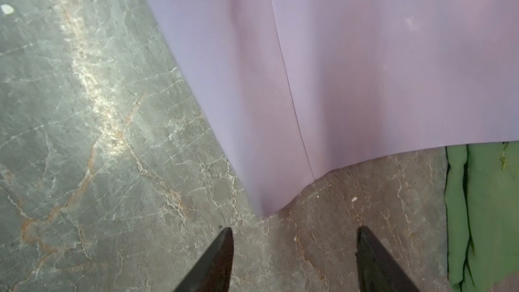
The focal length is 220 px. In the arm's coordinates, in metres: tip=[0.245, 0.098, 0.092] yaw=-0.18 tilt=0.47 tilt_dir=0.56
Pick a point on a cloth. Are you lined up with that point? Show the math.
Cloth: at (518, 186)
Where the gripper would land: (255, 171)
Gap right in the picture ~ 0.284 m
Gap up in the picture ~ -0.040 m
Picture right, in the arm's axes = (cos(yaw), sin(yaw)) = (cos(-0.18), sin(-0.18)) = (0.984, -0.179)
Picture up, in the arm's axes = (-sin(yaw), cos(yaw)) = (0.179, 0.984)
Move = gap right * picture right + gap up * picture up = 0.284 * (0.984, -0.179) + (-0.040) * (0.179, 0.984) = (0.272, -0.090) m
Goal = tip + move = (0.245, 0.098) + (0.272, -0.090) = (0.517, 0.008) m
Length of the move = sqrt(0.272**2 + (-0.090)**2) = 0.287 m
Lined up (within 0.02 m)? 0.287 >= 0.02, so no
